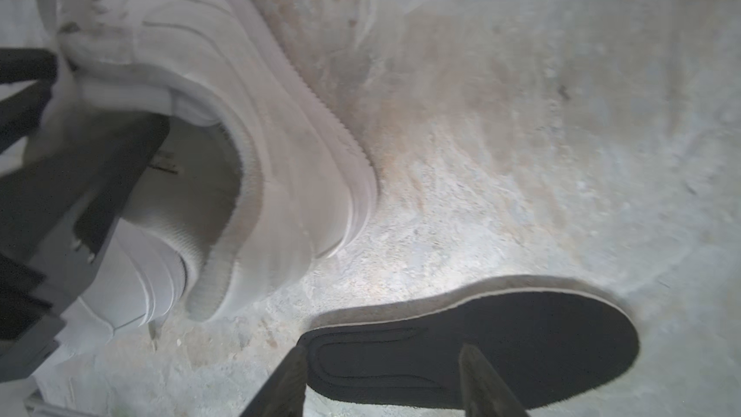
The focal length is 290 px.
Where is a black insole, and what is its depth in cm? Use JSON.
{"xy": [558, 342], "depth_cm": 18.0}
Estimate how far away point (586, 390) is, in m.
0.18
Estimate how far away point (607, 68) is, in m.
0.15
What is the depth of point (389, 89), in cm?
19.0
